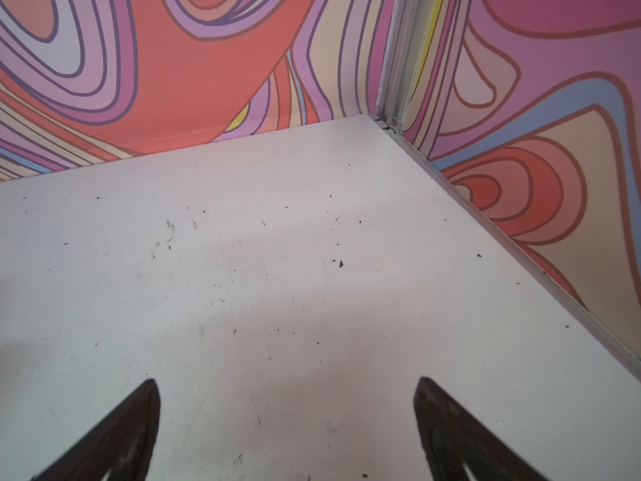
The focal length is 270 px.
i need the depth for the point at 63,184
315 millimeters
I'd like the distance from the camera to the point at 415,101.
440 millimeters
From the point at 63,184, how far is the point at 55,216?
65 millimeters
